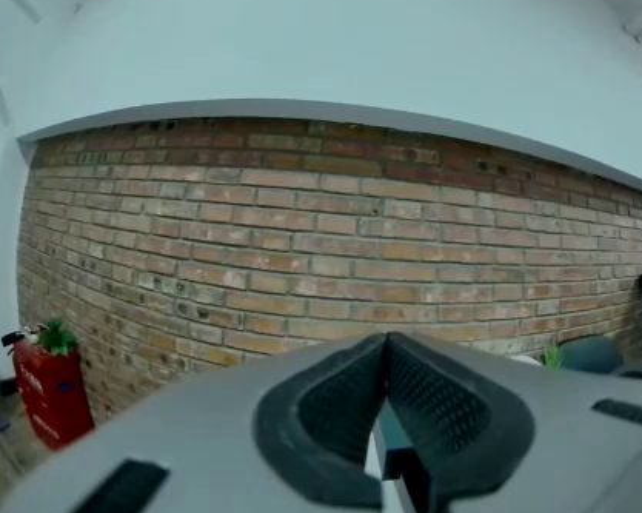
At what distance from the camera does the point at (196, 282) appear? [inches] 26.9 in.
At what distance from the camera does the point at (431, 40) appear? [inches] 17.5 in.
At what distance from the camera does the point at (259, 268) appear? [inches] 25.9 in.
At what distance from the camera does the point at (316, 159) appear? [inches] 25.0 in.
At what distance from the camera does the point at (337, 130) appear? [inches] 24.6 in.
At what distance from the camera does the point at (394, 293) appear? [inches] 24.0 in.
